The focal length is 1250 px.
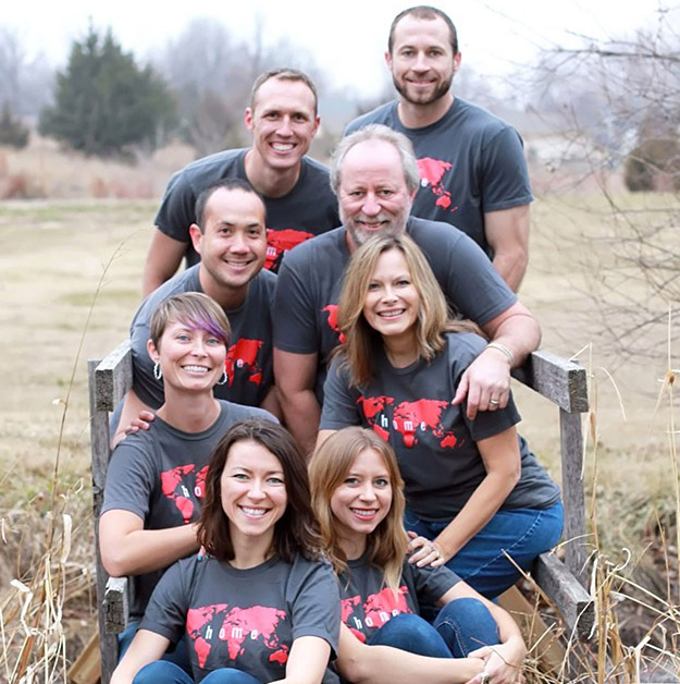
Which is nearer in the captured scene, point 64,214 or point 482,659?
point 482,659

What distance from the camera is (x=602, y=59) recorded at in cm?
612

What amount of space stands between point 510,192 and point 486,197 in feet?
0.28

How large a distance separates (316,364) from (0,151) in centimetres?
3128

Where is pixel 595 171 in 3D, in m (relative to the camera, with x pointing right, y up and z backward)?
(1.26, 0.84, -6.17)

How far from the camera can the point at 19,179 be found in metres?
30.5

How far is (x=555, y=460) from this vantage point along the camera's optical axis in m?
7.47

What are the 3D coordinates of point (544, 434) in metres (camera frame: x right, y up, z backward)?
(1.41, -0.63, -8.65)

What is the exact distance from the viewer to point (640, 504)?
634 centimetres

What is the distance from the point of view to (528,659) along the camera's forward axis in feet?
10.9

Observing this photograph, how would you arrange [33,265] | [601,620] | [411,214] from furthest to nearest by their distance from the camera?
1. [33,265]
2. [411,214]
3. [601,620]

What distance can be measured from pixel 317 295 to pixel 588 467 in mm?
3482

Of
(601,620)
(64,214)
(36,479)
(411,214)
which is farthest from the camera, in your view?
(64,214)

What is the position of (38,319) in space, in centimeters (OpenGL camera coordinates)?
(-374, 28, -1554)

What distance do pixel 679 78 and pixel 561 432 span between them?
300 cm

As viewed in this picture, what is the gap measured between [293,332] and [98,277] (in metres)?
15.8

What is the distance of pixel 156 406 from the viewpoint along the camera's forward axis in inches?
151

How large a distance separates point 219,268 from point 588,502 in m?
3.22

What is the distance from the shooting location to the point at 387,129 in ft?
12.5

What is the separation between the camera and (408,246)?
138 inches

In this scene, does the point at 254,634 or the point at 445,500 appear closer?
the point at 254,634

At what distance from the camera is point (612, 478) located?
6.88 m

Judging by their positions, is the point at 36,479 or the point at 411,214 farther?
the point at 36,479
